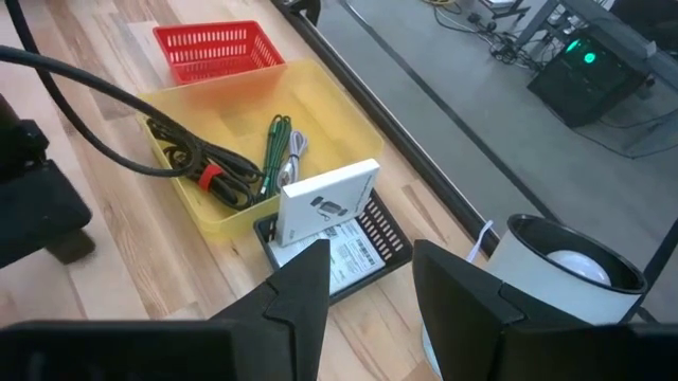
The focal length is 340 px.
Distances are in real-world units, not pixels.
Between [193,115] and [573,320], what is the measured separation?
0.48m

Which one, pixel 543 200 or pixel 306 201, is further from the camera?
pixel 543 200

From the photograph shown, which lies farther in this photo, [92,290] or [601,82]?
[601,82]

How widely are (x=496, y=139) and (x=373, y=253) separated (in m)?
2.01

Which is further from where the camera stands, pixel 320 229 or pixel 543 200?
pixel 543 200

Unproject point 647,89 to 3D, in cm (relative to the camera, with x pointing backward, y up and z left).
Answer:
(-265.3, 80.5, -239.3)

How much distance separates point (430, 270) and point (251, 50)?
0.56 meters

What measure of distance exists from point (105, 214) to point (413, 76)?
2164 mm

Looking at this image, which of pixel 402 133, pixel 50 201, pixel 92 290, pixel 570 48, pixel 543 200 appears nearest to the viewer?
pixel 50 201

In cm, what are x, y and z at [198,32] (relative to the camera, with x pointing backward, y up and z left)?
(-49.9, 23.4, 20.8)

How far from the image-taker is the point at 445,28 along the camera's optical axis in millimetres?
2757

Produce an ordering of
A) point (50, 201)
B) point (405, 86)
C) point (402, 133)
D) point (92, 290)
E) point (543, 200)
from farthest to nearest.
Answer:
point (405, 86) → point (543, 200) → point (402, 133) → point (92, 290) → point (50, 201)

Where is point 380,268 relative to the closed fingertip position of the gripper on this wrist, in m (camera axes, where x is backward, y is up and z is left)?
(-0.304, -0.073, -0.037)

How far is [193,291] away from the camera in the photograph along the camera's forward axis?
0.36m

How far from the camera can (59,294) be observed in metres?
0.32

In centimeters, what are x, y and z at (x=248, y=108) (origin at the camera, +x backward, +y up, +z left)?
(-50.6, 12.4, 13.6)

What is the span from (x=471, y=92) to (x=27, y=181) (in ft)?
8.22

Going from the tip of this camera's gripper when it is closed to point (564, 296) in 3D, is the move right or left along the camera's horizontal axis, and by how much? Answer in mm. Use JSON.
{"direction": "right", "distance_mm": 162}

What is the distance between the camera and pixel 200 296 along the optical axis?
356mm

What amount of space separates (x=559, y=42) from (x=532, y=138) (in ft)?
3.08

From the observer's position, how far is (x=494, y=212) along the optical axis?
181.1 cm

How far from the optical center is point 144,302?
1.110ft

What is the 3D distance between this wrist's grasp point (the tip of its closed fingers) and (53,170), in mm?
240

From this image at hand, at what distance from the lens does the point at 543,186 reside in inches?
80.35

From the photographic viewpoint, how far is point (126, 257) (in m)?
0.35

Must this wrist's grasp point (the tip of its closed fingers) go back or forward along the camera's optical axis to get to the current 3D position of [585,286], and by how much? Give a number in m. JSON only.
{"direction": "forward", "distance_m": 0.146}

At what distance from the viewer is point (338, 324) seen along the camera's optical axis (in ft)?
1.25
